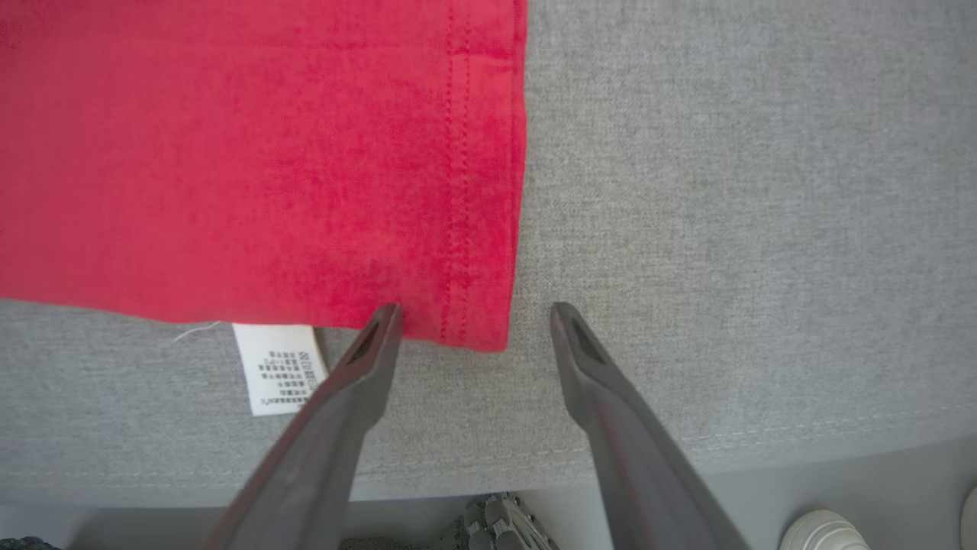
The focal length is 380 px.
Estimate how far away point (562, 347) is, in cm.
9.2
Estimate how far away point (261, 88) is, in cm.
9.9
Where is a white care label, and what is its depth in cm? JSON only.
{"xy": [278, 367], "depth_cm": 10.7}
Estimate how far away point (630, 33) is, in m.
0.107
